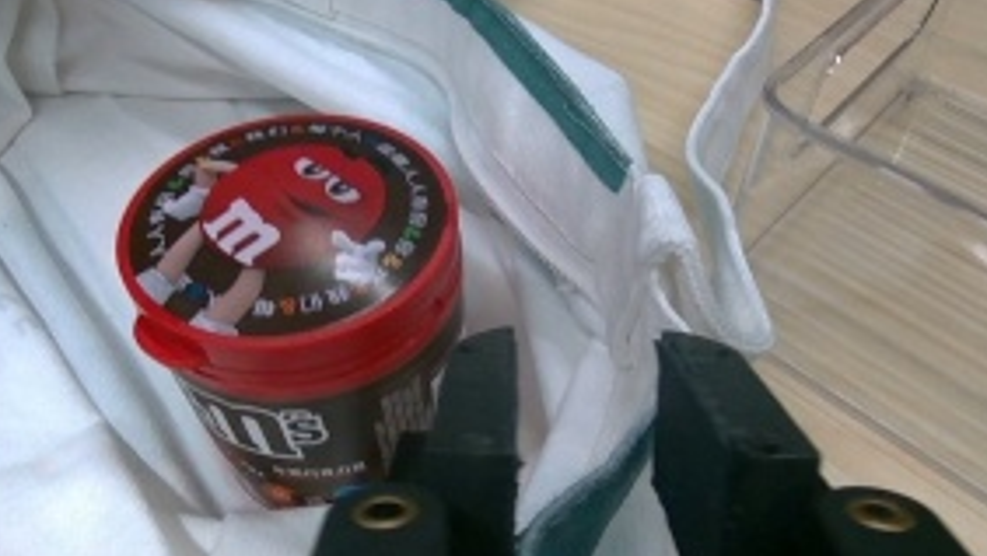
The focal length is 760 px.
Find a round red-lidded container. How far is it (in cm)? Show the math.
Pixel: (292, 225)
Endpoints: (140, 344), (461, 273)
Apparent span = sqrt((461 - 140)^2 + (344 - 273)^2) = 329 px
Physical span ≈ 5.9 cm
Distance = focal length * physical span / apparent span = 760 * 5.9 / 329 = 13.6 cm
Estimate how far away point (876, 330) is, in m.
0.224
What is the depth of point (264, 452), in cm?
15.6
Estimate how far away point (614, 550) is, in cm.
17.0
